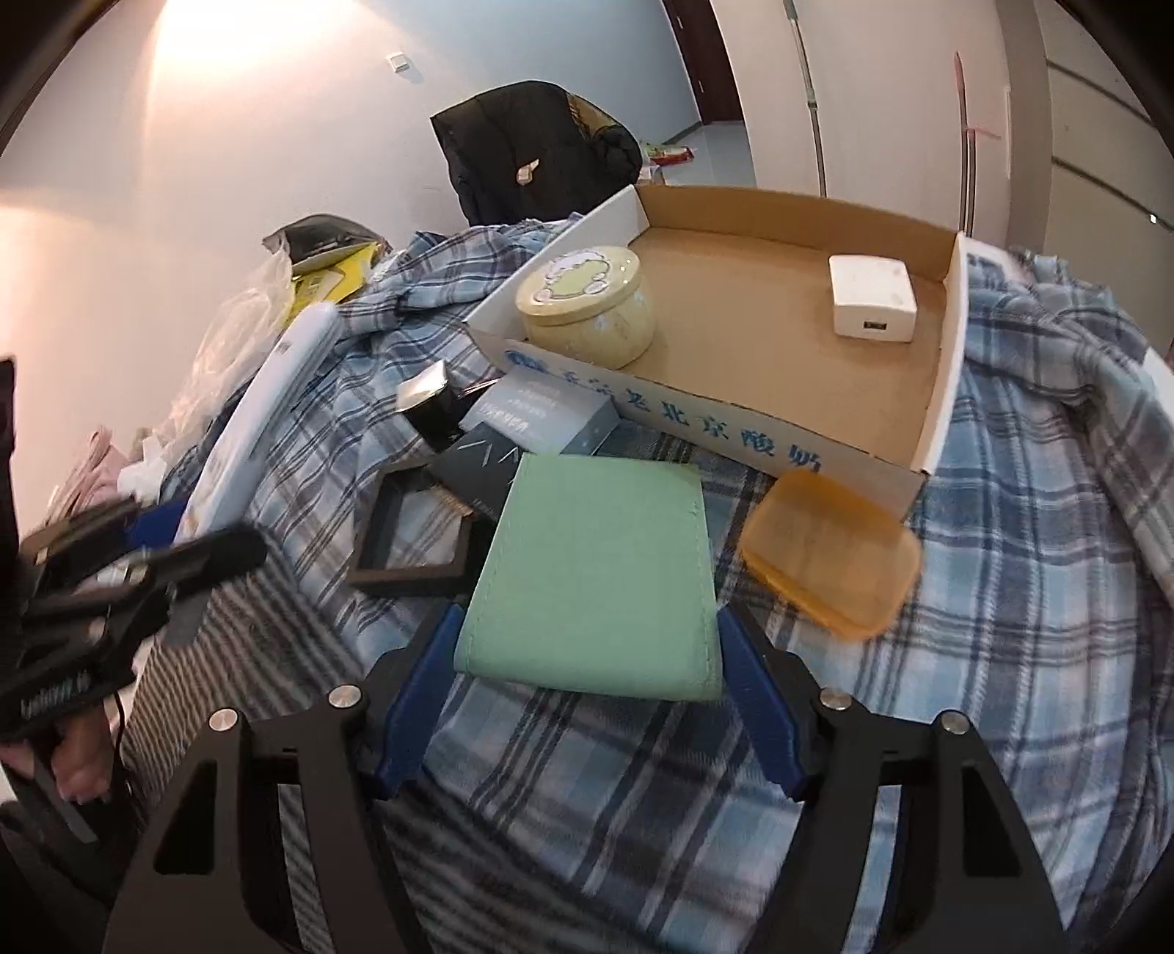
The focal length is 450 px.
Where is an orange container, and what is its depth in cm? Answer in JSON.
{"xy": [825, 548], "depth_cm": 13.2}
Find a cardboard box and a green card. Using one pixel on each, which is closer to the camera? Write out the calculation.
Cardboard box: at (748, 372), depth ≈ 20.2 cm
Green card: at (593, 594), depth ≈ 12.2 cm
Comparison: 12.2 < 20.2
Closer to the camera: green card
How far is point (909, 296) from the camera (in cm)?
16.7
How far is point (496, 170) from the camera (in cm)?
118.9
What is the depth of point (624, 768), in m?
0.13
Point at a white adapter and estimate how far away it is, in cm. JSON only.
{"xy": [874, 299], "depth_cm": 17.5}
